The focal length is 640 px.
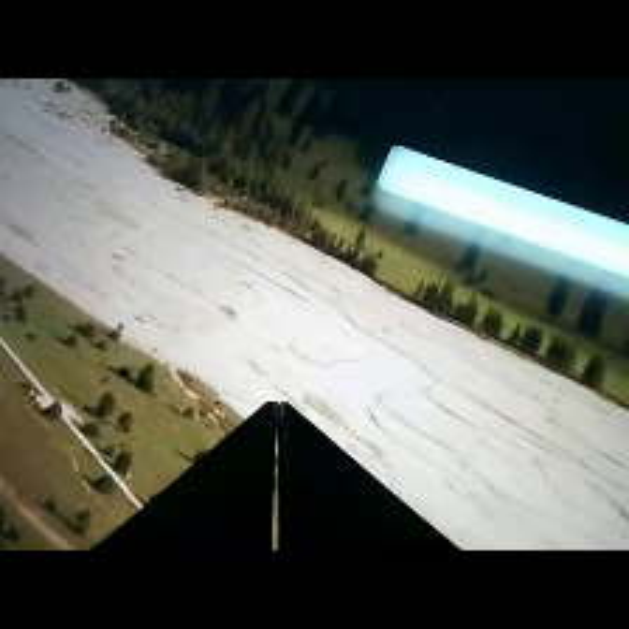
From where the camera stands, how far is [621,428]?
22.1cm
